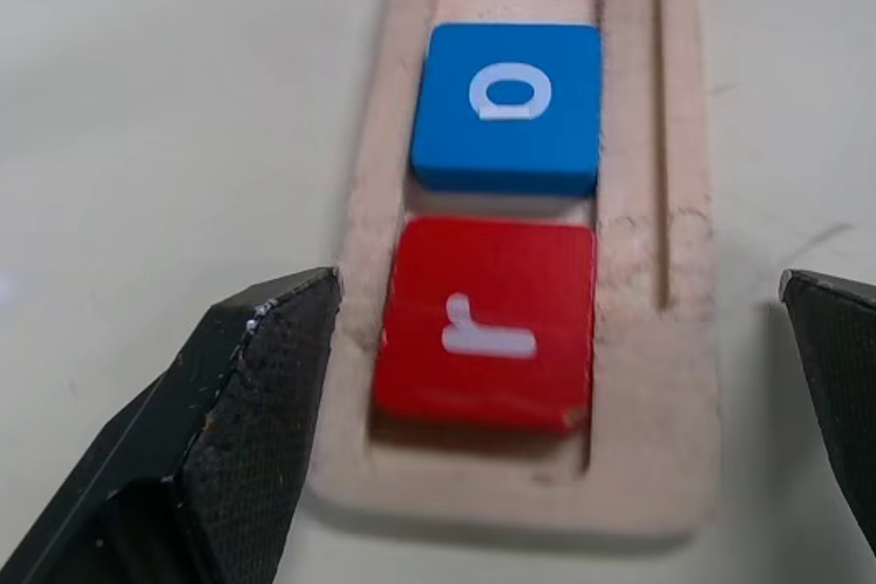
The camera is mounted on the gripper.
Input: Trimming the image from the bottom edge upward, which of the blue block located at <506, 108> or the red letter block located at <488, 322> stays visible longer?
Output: the blue block
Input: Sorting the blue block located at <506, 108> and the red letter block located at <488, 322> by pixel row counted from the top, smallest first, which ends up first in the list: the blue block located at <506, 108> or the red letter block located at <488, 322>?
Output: the blue block
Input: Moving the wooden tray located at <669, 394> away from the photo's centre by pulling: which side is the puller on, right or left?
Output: right
